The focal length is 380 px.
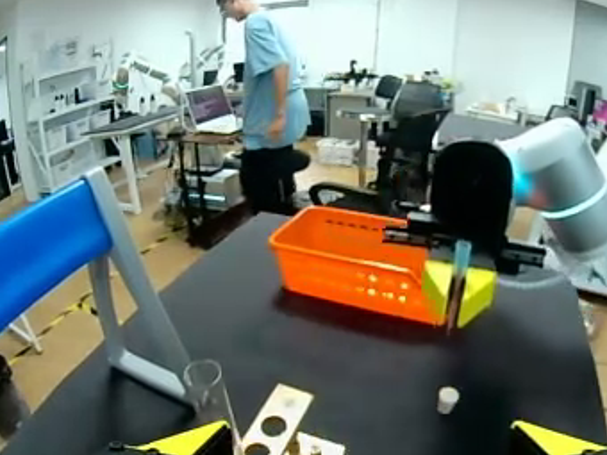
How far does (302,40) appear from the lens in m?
5.224

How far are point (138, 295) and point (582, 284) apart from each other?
7.158 ft

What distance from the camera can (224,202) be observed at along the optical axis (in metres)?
2.692

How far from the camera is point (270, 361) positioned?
0.461 meters

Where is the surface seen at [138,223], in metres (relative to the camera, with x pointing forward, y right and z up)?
(2.852, -1.329, 0.070)

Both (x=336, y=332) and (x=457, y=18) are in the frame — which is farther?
(x=457, y=18)

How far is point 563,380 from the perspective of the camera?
382mm

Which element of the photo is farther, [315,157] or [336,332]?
[315,157]

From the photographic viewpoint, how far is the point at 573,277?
175.0 cm

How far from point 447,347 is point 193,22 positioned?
630.0cm

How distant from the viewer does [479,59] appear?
425.2 cm

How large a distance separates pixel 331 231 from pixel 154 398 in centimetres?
40.5

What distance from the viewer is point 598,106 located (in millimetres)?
3704

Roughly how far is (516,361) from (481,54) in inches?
194.30

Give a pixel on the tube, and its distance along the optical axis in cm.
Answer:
[209,393], 17.4 cm

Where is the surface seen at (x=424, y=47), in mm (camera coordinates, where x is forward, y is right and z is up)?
(4463, 1464, 2456)

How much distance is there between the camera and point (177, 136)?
81.41 inches

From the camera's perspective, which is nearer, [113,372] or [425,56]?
[113,372]
